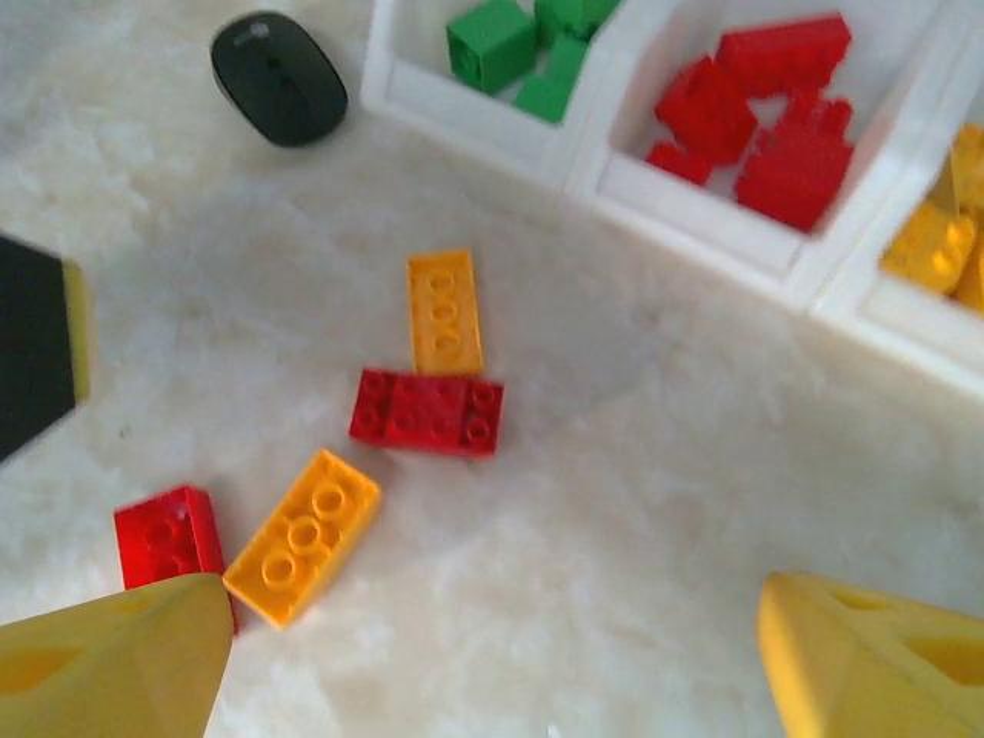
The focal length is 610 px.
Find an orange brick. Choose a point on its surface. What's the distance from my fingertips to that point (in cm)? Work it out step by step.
Where the fingertips would meet: at (496, 604), depth ≈ 9.3 cm
Orange brick: at (446, 312), depth ≈ 28.7 cm
Ahead = object depth - fingertip depth = 28.7 - 9.3 = 19.4 cm
Right of the fingertips ≈ -2.2 cm
Down from the fingertips ≈ -6.5 cm
Straight-line distance = sqrt(ahead^2 + right^2 + down^2) = sqrt(19.4^2 + (-2.2)^2 + (-6.5)^2) = 20.6 cm
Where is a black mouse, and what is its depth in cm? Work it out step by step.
Pixel: (279, 76)
Edge pixels: (239, 109), (320, 48)
Size in pixels = sqrt((320 - 239)^2 + (109 - 48)^2) = 101 px
Actual size ≈ 5.7 cm
Distance from the camera = focal length * actual size / size in pixels = 610 * 5.7 / 101 = 34.4 cm
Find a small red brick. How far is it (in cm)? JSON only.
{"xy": [171, 540], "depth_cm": 24.2}
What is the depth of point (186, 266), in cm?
31.6
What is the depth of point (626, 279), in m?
0.30
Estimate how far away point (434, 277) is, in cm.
29.3
